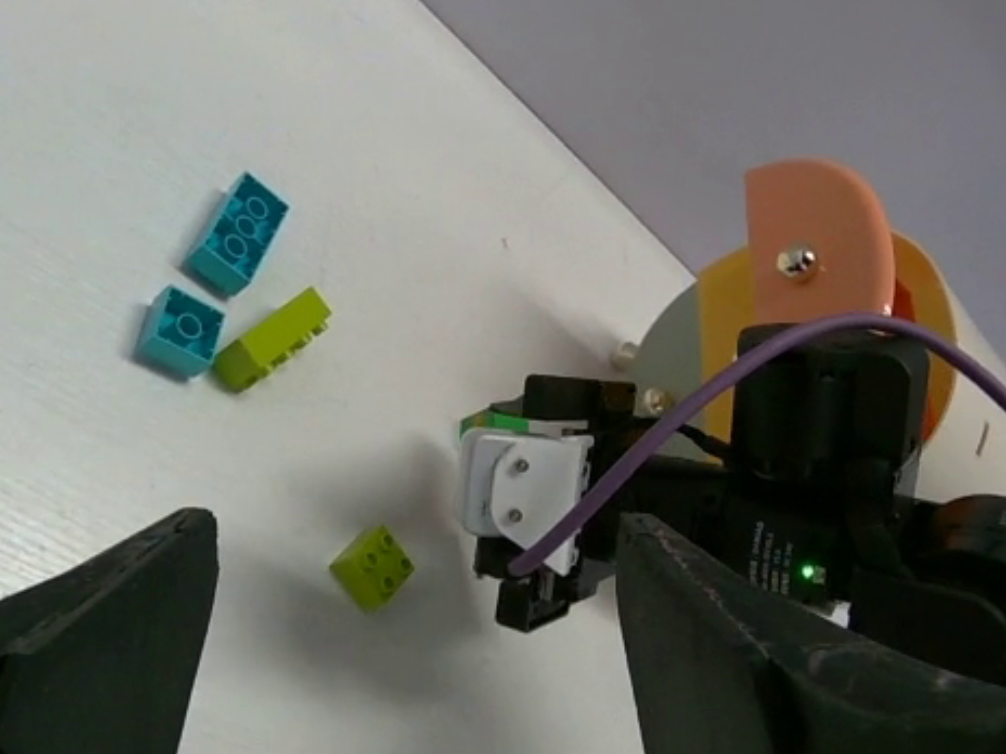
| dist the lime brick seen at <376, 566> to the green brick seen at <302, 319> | 13.7 centimeters. |
